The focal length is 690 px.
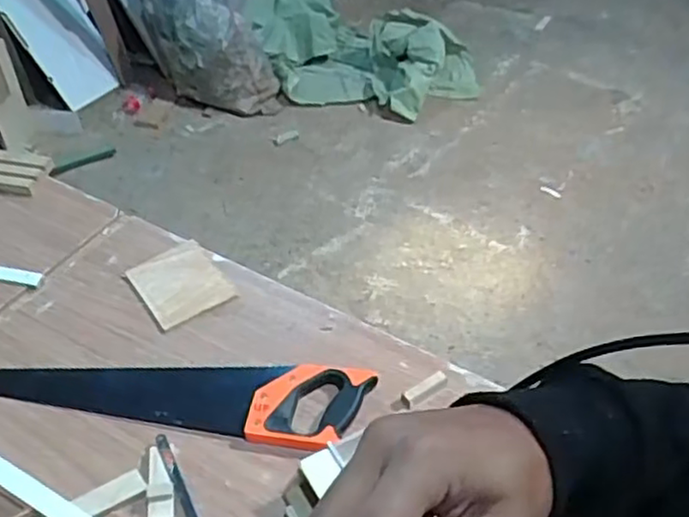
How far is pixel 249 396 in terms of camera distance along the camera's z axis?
0.825 m

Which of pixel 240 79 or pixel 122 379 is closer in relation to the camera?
pixel 122 379

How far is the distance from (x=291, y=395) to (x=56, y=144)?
210.2 cm

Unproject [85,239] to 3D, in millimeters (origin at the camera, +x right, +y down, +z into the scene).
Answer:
(-404, -28, 1075)

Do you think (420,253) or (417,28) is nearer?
(420,253)

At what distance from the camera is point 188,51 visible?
8.940 ft

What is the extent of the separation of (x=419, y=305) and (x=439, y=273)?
0.495 ft

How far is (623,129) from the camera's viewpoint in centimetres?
260.6

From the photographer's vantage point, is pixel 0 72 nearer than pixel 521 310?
No

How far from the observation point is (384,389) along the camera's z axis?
0.855 metres

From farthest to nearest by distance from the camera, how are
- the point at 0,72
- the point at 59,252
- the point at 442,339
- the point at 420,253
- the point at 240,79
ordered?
the point at 240,79 → the point at 0,72 → the point at 420,253 → the point at 442,339 → the point at 59,252

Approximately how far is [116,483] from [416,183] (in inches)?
68.59

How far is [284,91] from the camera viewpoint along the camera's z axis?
9.207ft

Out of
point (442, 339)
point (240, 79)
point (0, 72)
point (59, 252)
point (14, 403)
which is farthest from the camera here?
point (240, 79)

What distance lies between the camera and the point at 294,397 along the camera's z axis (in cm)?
82.5

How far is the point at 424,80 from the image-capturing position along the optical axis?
8.286 ft

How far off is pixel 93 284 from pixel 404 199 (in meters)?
1.410

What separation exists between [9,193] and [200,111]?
5.583 feet

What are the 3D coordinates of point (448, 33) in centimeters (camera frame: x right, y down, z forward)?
(41.3, -88.5, 283.4)

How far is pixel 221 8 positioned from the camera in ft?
8.895

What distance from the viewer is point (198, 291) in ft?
3.219

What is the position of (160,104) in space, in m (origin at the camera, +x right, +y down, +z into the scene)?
(-0.735, -0.610, 2.813)

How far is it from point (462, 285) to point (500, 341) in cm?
21.5
